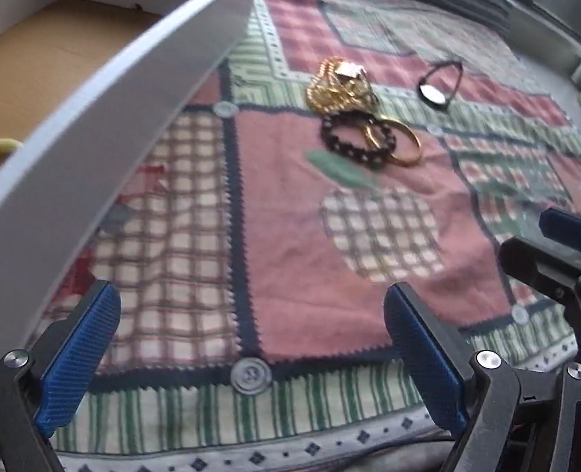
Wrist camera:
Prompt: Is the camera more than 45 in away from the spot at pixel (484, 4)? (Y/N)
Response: N.

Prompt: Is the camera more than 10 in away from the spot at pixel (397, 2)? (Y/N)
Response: Y.

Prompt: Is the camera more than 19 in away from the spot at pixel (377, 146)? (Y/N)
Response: N.

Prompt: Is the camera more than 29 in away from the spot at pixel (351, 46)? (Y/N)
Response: N.

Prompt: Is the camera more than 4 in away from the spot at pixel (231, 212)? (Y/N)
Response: Y.

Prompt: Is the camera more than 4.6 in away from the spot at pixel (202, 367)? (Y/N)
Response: Y.

